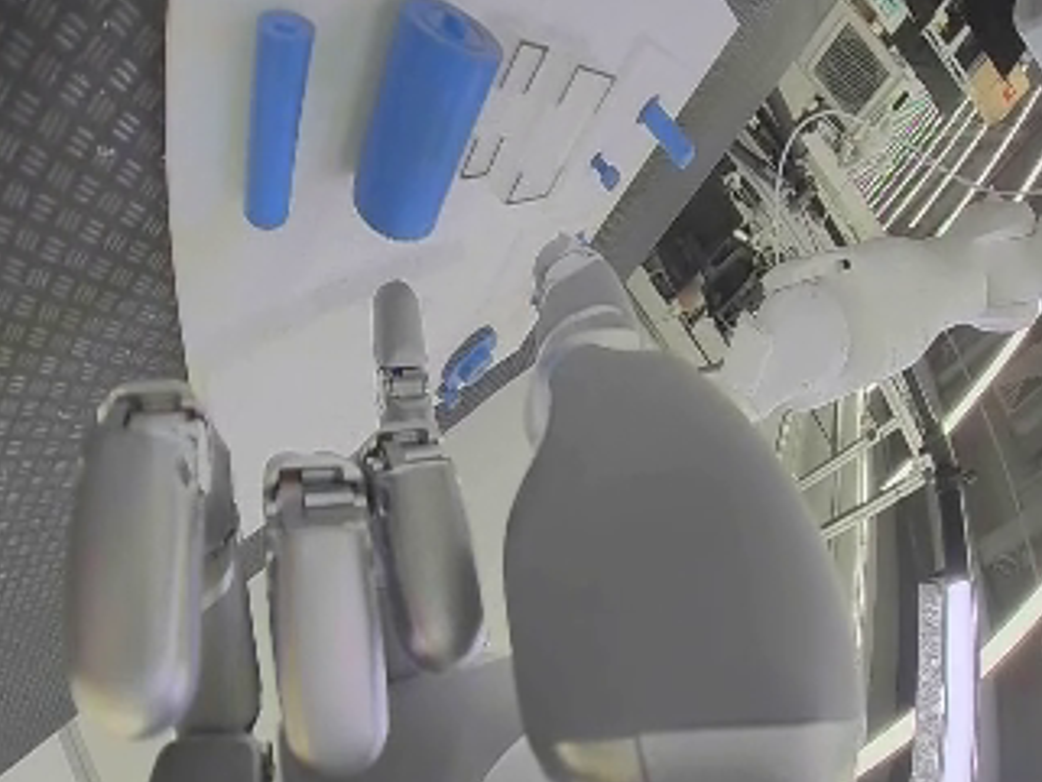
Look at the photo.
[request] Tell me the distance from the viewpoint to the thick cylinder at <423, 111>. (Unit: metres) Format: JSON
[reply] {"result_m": 0.110}
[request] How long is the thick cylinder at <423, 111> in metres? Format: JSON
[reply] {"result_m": 0.060}
